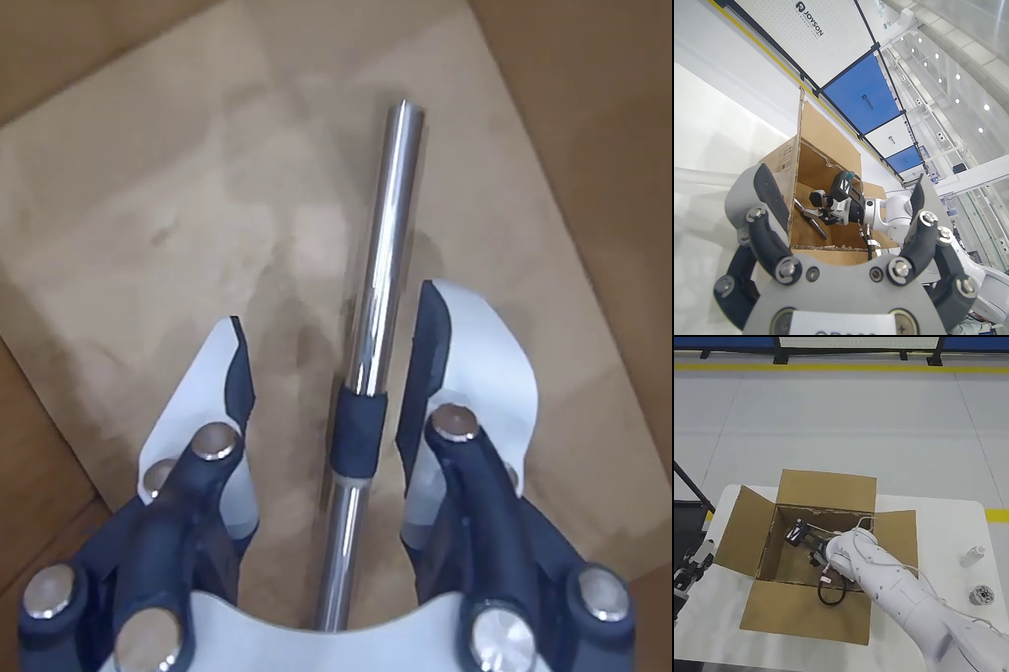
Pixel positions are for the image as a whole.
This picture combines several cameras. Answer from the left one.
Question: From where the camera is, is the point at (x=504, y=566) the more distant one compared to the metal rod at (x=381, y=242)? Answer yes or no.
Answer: No.

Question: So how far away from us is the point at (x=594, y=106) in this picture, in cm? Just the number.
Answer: 13.0

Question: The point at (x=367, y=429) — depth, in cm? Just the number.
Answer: 18.0

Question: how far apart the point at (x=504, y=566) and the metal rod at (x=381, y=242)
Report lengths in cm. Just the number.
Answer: 11.6

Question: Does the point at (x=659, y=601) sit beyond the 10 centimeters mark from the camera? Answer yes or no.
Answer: Yes.

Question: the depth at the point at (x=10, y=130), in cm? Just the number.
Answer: 17.8

